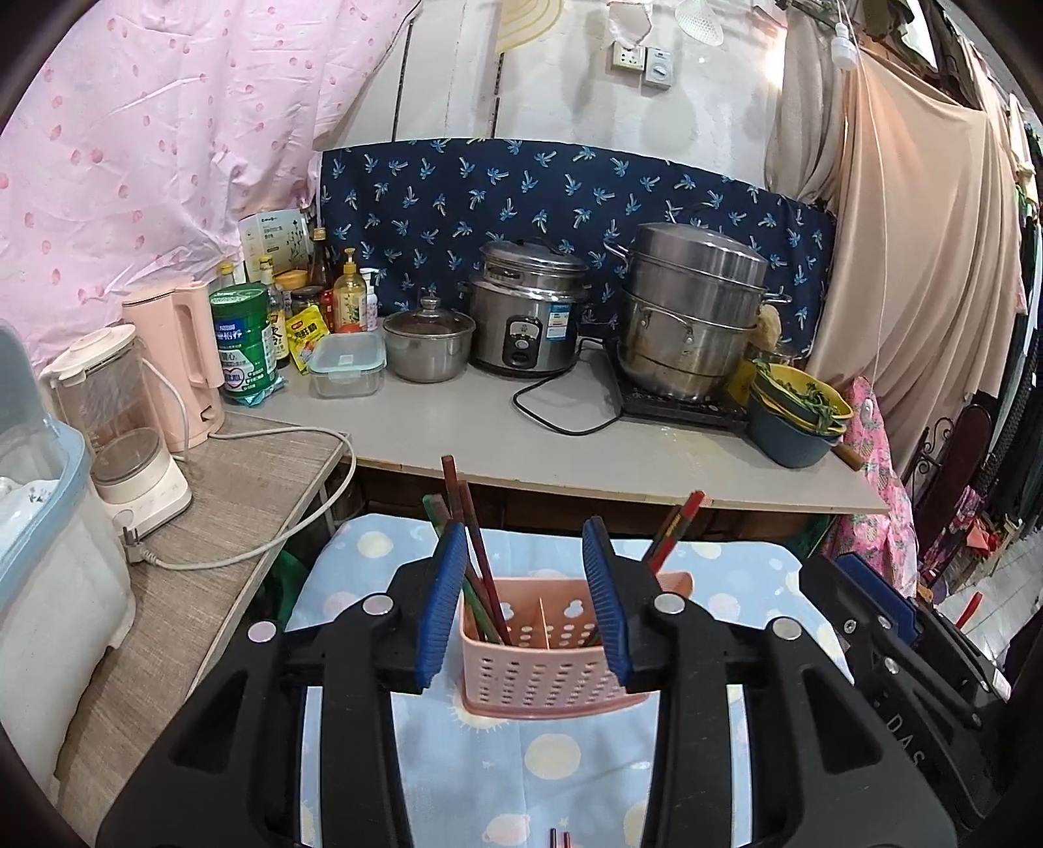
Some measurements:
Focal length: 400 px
Query: To bring the small pot seen at column 429, row 340 to the steel steamer pot seen at column 693, row 293, should the robot move it toward the left or the right side of the image?
Result: right
Query: Could you check if the rice cooker is to the left or right of the steel steamer pot seen at column 693, row 293 in this image?
Result: left
Query: If the gripper fingers can only open to 30cm, is the small pot seen at column 429, row 340 too wide to fit between them? Write 1 for yes and 0 for no.
Result: 0
Query: Against the small pot seen at column 429, row 340, is the pink perforated basket seen at column 538, row 678 down or up in the picture?
Result: down
Query: is the pink perforated basket seen at column 538, row 678 closer to the camera than the steel steamer pot seen at column 693, row 293 or farther? one word please
Result: closer
Query: which way does the pink perforated basket seen at column 538, row 678 move in the image to get to the rice cooker, up or down?
Result: up
Query: Relative to where the pink perforated basket seen at column 538, row 678 is, is the small pot seen at column 429, row 340 closer to the lens or farther from it?
Result: farther
Query: Does moving the rice cooker to where the pink perforated basket seen at column 538, row 678 is mean moving it farther from the camera or closer to the camera?
Result: closer
